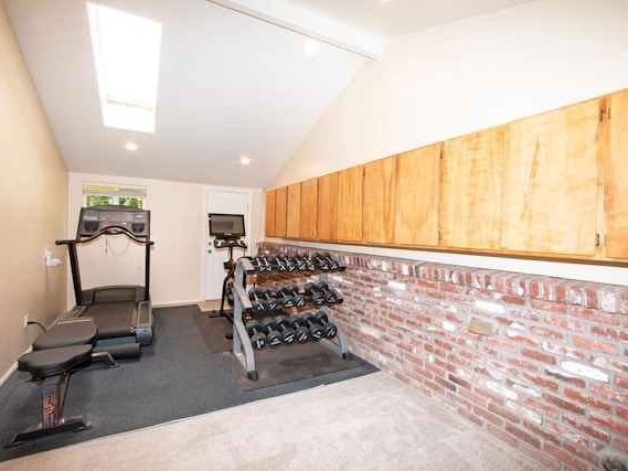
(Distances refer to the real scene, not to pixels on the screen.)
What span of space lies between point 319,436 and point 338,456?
22 cm

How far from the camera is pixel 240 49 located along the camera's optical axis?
10.7 feet

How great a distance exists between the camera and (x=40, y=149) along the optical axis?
381 centimetres

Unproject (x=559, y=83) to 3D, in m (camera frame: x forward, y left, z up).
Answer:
(1.79, -1.48, 0.92)

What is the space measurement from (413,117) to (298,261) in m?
1.94

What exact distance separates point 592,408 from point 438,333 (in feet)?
3.42

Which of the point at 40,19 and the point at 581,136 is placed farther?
the point at 40,19

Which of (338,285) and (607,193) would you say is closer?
(607,193)

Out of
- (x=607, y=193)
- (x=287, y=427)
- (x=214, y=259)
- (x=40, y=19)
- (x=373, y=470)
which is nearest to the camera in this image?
(x=607, y=193)

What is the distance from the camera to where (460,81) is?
95.9 inches

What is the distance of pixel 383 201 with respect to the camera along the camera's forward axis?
2.89 m

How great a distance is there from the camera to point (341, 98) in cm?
398

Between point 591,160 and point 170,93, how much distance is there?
4090 millimetres

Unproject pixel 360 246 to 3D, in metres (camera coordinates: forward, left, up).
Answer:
(3.72, -0.57, -0.13)

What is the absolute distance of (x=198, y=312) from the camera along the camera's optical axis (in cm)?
548

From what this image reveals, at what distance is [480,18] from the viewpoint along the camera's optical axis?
2292 millimetres

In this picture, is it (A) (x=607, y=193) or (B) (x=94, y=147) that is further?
(B) (x=94, y=147)

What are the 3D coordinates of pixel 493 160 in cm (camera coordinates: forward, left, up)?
(194, -116, 48)

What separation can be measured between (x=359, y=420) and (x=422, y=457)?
520 millimetres

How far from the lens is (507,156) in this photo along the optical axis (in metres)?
1.86

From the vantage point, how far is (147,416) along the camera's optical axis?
7.98 feet

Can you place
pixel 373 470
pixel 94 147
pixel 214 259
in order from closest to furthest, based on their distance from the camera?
pixel 373 470, pixel 94 147, pixel 214 259

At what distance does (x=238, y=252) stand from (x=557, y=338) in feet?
19.0
